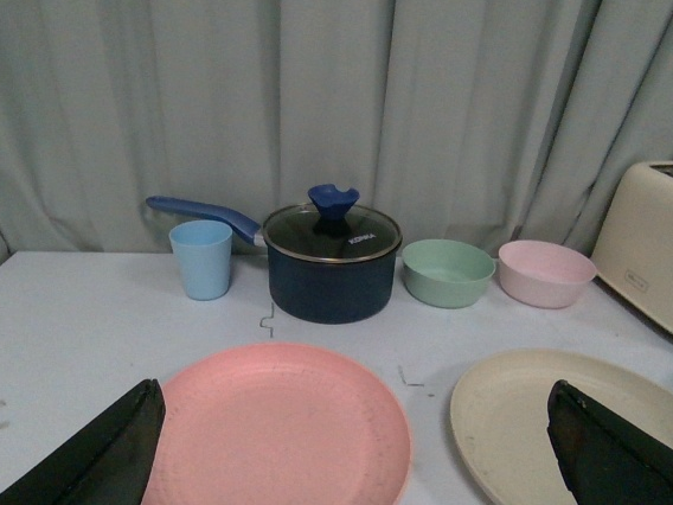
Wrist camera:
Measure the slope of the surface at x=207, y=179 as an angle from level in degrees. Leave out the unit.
83
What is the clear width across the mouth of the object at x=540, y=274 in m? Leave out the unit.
0.11
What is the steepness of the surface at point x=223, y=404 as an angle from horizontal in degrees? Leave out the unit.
1
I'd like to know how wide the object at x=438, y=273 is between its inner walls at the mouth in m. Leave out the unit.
0.11
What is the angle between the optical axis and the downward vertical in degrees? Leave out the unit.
64
